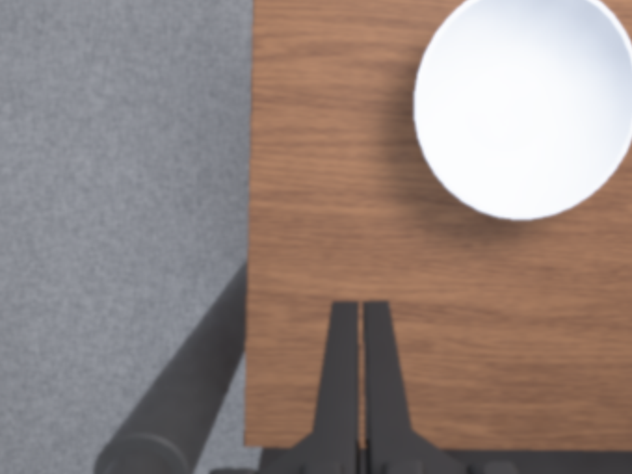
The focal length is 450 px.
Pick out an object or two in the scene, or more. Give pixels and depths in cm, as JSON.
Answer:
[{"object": "bowl", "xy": [526, 99], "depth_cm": 39.3}]

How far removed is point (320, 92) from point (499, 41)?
6.38 inches

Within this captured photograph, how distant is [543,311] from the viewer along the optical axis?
1.428 ft

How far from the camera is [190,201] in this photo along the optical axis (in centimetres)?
113.9

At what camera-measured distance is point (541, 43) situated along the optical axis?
375mm

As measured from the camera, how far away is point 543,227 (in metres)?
0.419

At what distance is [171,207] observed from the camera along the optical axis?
114.3 cm

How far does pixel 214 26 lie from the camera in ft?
3.473

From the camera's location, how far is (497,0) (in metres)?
0.344

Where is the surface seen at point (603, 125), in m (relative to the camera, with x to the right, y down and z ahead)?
(0.250, -0.097, 0.368)

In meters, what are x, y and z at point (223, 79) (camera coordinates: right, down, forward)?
(-0.208, -0.368, 1.080)

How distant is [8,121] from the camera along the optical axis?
111.8 cm
